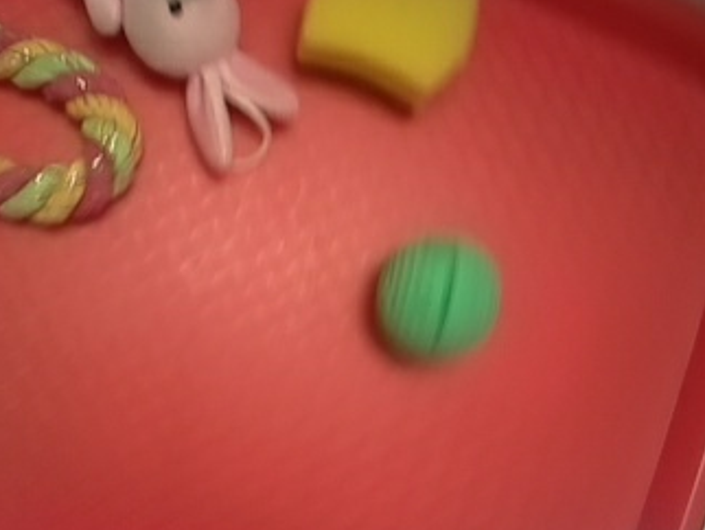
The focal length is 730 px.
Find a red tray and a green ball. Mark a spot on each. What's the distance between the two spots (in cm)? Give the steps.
Red tray: pixel (145, 408), depth ≈ 25.0 cm
Green ball: pixel (441, 287), depth ≈ 23.1 cm
Difference across the image ≈ 10.6 cm
Depth difference = 25.0 - 23.1 = 1.9 cm
Straight-line distance = √(difference across the image² + depth difference²) = √(10.6² + 1.9²) = 10.8 cm
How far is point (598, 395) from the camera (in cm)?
27.8
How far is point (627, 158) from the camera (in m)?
0.277
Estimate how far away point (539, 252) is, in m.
0.273
